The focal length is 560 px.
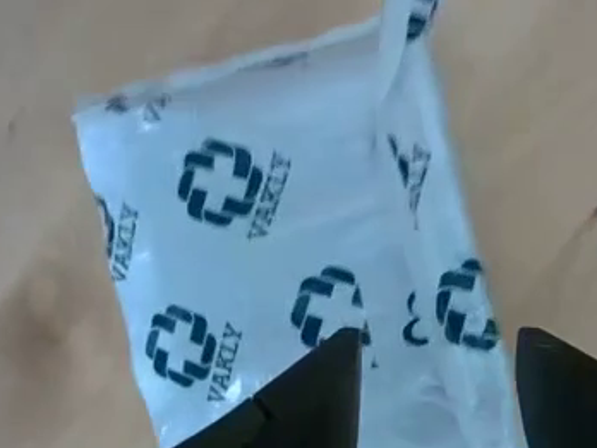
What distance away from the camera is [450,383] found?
0.464 ft

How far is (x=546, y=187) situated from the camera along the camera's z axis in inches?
7.35

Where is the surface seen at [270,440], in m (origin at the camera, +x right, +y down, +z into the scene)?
(-0.003, 0.025, 0.063)

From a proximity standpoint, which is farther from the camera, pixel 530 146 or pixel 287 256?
pixel 530 146

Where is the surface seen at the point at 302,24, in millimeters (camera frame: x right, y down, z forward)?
(2, -69, 199)

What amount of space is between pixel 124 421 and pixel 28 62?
13.2 cm

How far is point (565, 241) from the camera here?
18.6 centimetres

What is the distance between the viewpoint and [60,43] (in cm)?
21.1

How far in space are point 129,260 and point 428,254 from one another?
8.9 cm

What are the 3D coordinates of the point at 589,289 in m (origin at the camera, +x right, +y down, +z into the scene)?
(0.103, 0.023, 0.184)

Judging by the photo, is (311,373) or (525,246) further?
(525,246)

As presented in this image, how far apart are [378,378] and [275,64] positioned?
93 millimetres

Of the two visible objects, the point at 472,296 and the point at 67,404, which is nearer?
the point at 472,296

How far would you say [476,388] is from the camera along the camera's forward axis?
0.141m

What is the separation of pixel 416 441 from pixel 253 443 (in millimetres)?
96

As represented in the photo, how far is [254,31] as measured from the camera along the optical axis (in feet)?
0.661

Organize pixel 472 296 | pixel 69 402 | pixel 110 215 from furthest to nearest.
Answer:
pixel 69 402
pixel 110 215
pixel 472 296

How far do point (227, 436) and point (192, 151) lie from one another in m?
0.111

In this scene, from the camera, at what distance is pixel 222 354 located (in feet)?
0.528

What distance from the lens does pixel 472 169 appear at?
7.48 inches

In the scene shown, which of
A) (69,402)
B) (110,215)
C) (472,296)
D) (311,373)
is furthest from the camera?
(69,402)

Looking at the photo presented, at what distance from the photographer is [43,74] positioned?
8.32 inches
